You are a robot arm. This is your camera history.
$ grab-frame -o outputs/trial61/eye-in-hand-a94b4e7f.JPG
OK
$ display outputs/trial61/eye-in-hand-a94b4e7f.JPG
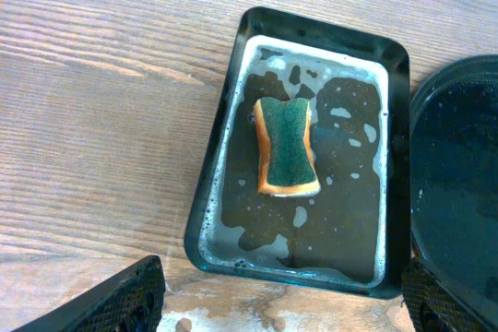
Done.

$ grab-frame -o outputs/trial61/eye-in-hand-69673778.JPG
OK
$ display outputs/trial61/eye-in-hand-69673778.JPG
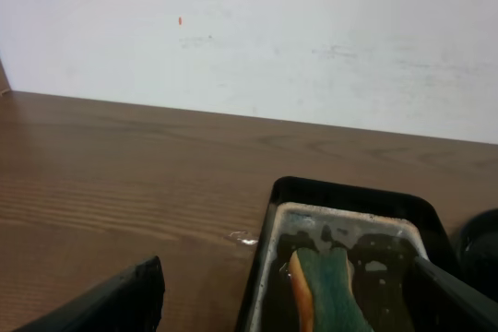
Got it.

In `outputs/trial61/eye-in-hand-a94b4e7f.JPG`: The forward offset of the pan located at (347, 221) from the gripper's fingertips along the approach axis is sixteen centimetres.
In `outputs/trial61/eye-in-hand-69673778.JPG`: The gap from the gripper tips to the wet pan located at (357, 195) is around twenty-eight centimetres.
